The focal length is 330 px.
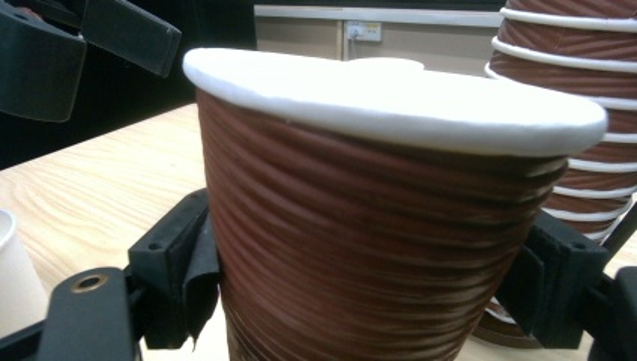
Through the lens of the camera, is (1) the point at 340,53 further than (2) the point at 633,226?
Yes

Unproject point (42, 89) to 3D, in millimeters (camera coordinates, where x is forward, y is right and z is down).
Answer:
(80, -68, -22)

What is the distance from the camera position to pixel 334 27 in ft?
5.297

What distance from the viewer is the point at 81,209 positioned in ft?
1.142

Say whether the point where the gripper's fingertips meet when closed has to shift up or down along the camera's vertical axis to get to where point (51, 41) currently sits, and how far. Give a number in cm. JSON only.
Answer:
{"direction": "up", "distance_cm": 3.9}

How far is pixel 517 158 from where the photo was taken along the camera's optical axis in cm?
4.4

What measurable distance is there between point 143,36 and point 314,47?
1.695 metres

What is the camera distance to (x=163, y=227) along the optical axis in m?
0.072

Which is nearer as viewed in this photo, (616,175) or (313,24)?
(616,175)

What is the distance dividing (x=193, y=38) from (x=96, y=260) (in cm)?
129.5

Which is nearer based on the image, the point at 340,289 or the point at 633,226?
the point at 340,289

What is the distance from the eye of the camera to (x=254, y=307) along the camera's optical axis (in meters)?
0.065

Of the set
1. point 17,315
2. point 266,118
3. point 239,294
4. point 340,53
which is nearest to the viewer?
point 266,118

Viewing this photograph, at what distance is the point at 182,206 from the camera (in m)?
0.081

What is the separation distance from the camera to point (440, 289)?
0.056m

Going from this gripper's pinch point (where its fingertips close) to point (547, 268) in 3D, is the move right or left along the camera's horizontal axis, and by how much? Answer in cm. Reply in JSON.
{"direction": "right", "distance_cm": 4.1}

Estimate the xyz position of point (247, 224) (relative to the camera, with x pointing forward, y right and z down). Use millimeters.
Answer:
(57, -12, 8)

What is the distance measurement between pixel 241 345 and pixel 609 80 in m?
0.164

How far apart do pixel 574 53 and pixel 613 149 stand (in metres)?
0.046

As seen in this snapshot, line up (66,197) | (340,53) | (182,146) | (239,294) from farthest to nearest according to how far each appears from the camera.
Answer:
(340,53), (182,146), (66,197), (239,294)

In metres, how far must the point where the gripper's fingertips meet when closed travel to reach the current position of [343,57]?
1.677

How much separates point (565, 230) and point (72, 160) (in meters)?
0.542

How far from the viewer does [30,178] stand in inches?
16.02

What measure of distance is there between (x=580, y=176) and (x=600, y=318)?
111mm

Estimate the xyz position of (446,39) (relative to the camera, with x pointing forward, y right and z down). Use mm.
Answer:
(1393, 552, -602)

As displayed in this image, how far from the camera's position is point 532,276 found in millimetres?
72

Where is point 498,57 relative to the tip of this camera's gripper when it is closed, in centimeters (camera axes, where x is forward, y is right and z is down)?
(5.4, 8.3, -6.9)
